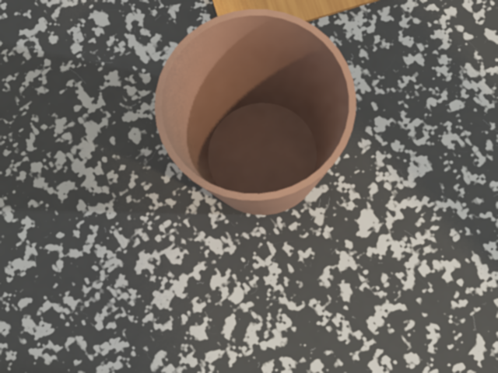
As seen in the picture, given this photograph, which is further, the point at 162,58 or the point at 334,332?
the point at 162,58

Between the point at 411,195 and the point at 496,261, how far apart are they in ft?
0.174

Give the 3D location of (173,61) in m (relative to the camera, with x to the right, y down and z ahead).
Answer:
(-0.033, -0.055, 0.480)

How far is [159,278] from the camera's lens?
1.789ft

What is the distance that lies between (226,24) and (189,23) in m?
0.095

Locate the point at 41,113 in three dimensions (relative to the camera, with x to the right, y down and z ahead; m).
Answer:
(-0.109, -0.038, 0.570)

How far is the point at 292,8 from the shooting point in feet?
1.884

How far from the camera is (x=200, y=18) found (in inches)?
22.77

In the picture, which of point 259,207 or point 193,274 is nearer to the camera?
point 259,207

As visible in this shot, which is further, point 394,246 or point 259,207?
point 394,246

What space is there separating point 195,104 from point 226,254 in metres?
0.079

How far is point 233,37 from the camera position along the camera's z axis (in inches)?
19.61

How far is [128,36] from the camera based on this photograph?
1.896 feet

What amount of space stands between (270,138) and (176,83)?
0.081 meters

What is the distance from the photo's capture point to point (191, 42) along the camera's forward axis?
1.585 ft

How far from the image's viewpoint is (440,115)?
1.833 ft

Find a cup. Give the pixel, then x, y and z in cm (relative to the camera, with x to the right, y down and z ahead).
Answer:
[255,108], at (0.3, -4.0, 56.0)

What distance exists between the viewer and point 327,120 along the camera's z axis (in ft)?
1.703
